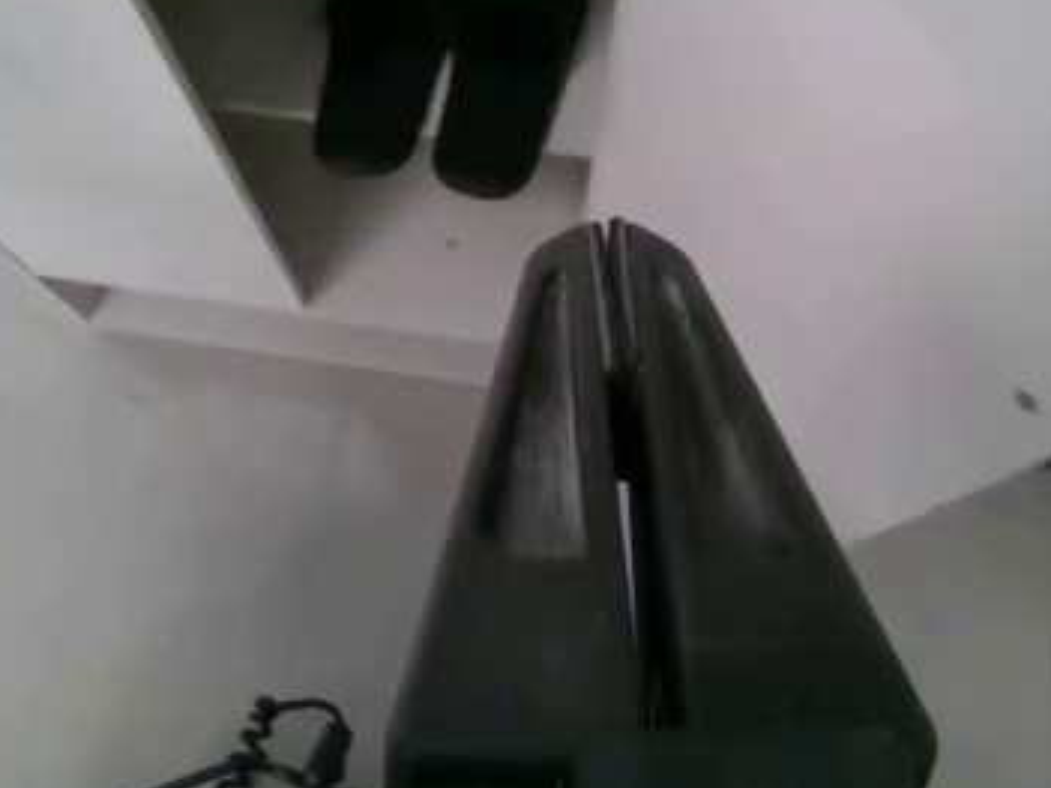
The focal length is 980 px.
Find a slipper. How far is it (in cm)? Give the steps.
Location: (525, 1)
Edge pixels: (453, 57), (568, 72)
Apparent span = sqrt((568 - 453)**2 + (72 - 57)**2) = 116 px
Physical span ~ 8.2 cm
Distance from the camera = focal length * physical span / apparent span = 980 * 8.2 / 116 = 69.3 cm
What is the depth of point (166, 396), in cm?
97.7
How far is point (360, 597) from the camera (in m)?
0.91
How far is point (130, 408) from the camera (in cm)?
97.5
